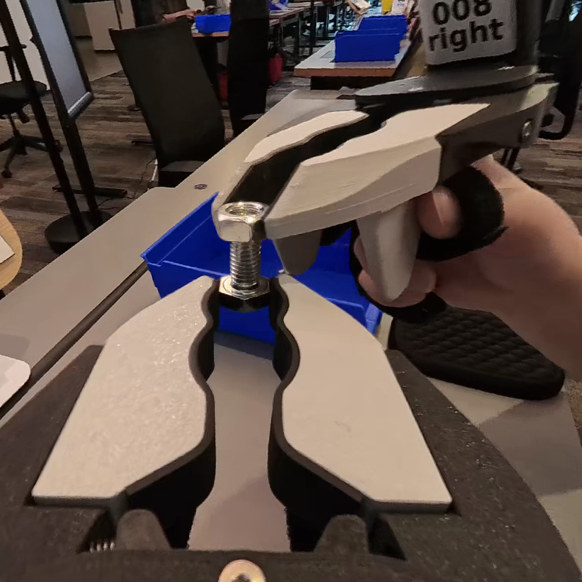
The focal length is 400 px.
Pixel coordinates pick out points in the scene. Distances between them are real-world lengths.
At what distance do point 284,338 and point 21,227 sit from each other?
8.960 feet

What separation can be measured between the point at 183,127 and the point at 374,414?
1598 mm

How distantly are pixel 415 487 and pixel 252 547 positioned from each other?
0.32m

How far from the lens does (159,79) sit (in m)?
1.38

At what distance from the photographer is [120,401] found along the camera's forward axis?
75 millimetres

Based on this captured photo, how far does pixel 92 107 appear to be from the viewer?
4601mm

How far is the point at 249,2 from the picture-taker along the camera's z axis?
197.7 centimetres

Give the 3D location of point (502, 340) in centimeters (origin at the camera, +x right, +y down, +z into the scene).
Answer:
(24.1, 5.8, 49.8)

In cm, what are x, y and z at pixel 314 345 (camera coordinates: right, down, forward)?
(0.5, 1.3, 9.7)

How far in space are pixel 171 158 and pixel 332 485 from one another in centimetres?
151.2

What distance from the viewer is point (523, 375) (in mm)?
463

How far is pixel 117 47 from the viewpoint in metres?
1.22

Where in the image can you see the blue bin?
[182,257]

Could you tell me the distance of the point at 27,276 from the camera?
1851 millimetres

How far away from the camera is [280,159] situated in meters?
0.14
